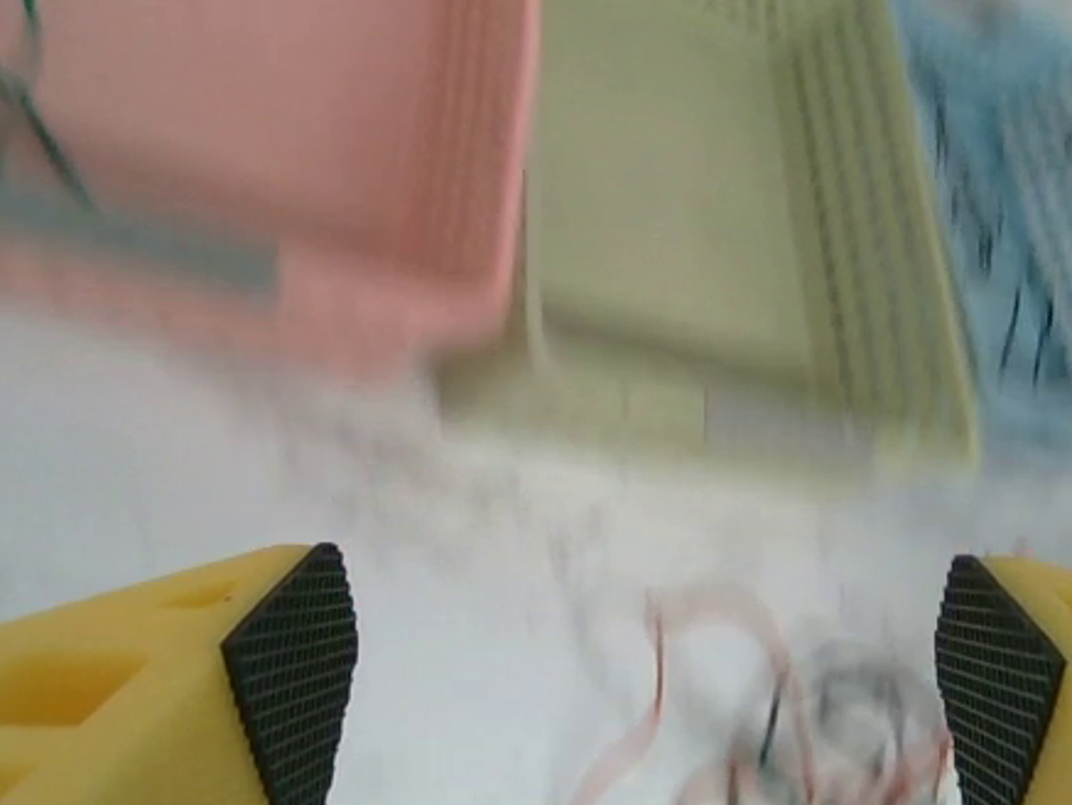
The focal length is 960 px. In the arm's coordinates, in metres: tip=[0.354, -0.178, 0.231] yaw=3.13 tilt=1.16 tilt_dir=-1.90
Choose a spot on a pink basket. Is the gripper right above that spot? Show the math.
Pink basket: at (285, 84)
Going straight down, the gripper lands at: (160, 768)
Offset right in the image ≈ -0.017 m (measured in the arm's xy plane; from this camera angle, the point appears right of the landing spot)
Offset up in the image ≈ 0.232 m
Image right, in the arm's axes = (cos(yaw), sin(yaw)) = (cos(3.13), sin(3.13)) = (-1.000, 0.012)
Image up, in the arm's axes = (-sin(yaw), cos(yaw)) = (-0.012, -1.000)
Move = offset right × image right + offset up × image up = -0.017 × (-1.000, 0.012) + 0.232 × (-0.012, -1.000) = (0.014, -0.232) m
Target = tip + move = (0.354, -0.178) + (0.014, -0.232) = (0.368, -0.410) m
Length of the move = √(0.014² + (-0.232)²) = 0.232 m
Lined up (within 0.02 m)? 0.232 ≥ 0.02, so no
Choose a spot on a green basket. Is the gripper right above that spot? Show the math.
Green basket: at (732, 293)
Going straight down, the gripper lands at: (160, 768)
Offset right in the image ≈ 0.201 m
Offset up in the image ≈ 0.220 m
Image right, in the arm's axes = (cos(yaw), sin(yaw)) = (cos(3.13), sin(3.13)) = (-1.000, 0.012)
Image up, in the arm's axes = (-sin(yaw), cos(yaw)) = (-0.012, -1.000)
Move = offset right × image right + offset up × image up = 0.201 × (-1.000, 0.012) + 0.220 × (-0.012, -1.000) = (-0.204, -0.218) m
Target = tip + move = (0.354, -0.178) + (-0.204, -0.218) = (0.150, -0.396) m
Length of the move = √((-0.204)² + (-0.218)²) = 0.299 m
Lined up (within 0.02 m)? 0.299 ≥ 0.02, so no
